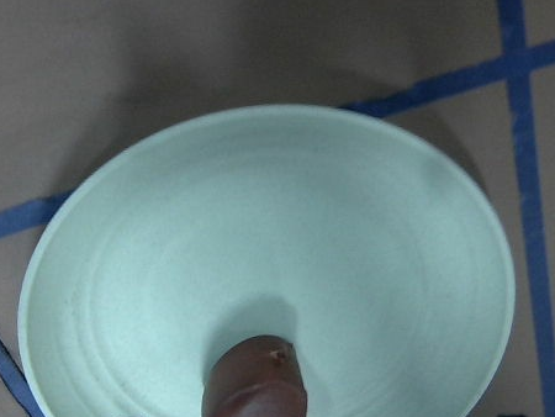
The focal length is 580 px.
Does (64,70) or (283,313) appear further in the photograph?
(283,313)

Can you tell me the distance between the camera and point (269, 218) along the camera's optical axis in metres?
0.235

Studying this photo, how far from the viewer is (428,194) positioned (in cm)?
22.5

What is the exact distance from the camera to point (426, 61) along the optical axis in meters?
0.222

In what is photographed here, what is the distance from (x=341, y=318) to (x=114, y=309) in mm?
99

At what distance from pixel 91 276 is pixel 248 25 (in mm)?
114

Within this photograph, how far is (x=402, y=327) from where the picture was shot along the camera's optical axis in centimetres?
26.3

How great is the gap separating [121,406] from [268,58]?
0.164m

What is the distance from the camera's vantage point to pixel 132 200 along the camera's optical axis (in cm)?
21.5

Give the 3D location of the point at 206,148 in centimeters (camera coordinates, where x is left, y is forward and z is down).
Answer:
(2.5, 20.8, -2.1)

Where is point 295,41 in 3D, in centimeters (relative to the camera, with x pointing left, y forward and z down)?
(-0.7, 21.3, -6.1)

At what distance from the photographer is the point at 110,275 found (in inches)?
9.13

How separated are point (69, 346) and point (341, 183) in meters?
0.128

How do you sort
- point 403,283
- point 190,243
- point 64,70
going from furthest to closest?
1. point 403,283
2. point 190,243
3. point 64,70

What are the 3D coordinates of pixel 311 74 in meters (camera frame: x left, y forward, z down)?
(-0.013, 0.219, -0.050)

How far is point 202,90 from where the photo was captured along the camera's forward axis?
0.217m

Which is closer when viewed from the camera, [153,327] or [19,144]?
[19,144]

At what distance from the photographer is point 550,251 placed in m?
0.269

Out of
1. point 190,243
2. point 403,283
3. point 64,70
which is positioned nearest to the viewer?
point 64,70

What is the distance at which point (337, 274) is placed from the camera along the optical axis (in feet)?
0.823

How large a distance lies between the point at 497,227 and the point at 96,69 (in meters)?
0.162

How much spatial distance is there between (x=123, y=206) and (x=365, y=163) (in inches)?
3.63
